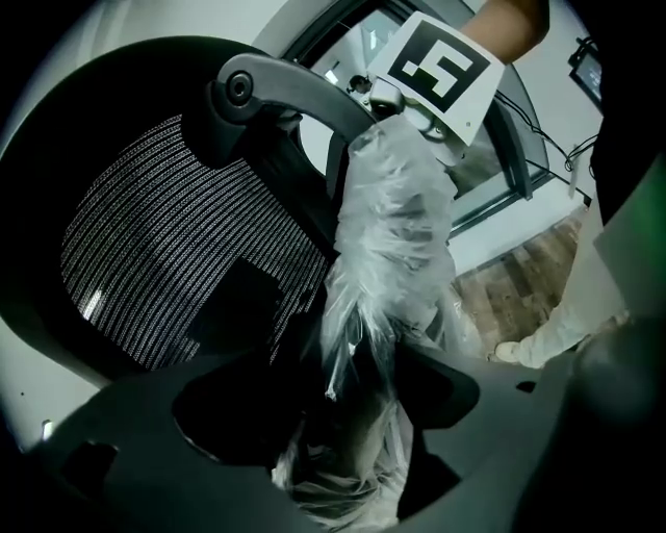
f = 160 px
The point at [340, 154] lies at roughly 14.6 centimetres from the camera.
